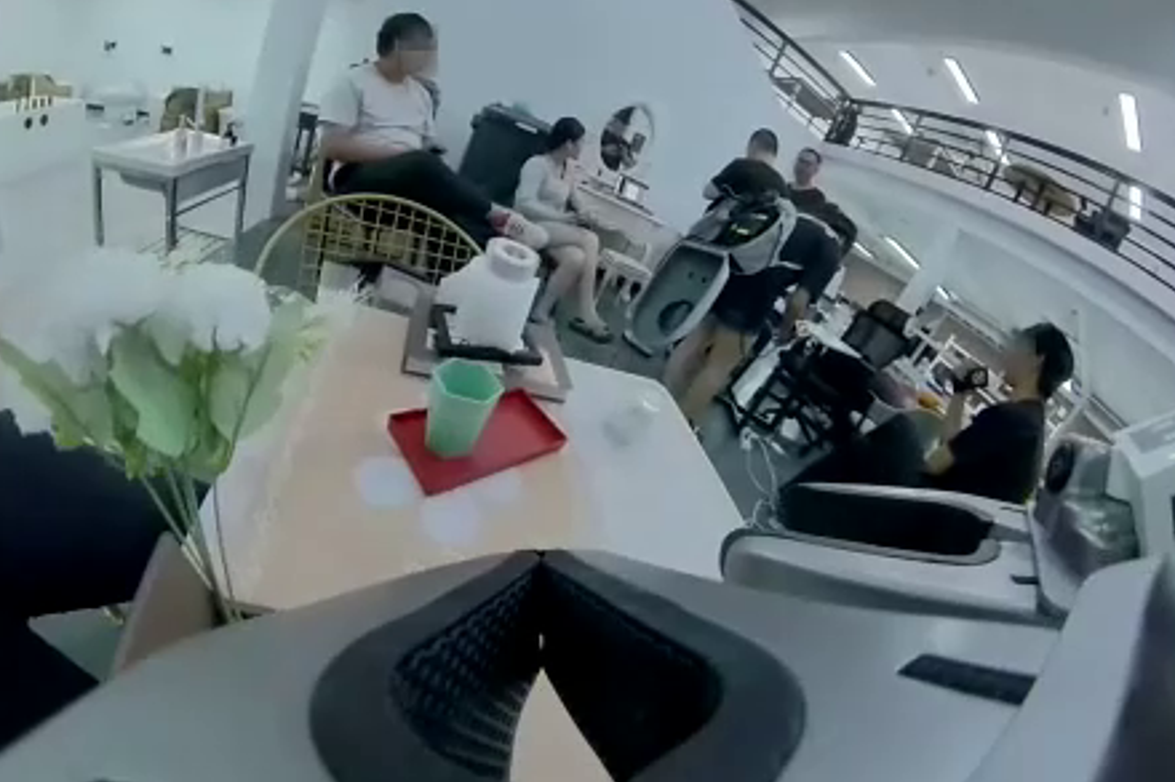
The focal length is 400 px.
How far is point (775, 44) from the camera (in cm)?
368.5
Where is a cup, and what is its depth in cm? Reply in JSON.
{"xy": [465, 409], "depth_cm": 38.4}
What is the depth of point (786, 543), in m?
0.102
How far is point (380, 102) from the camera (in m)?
1.451
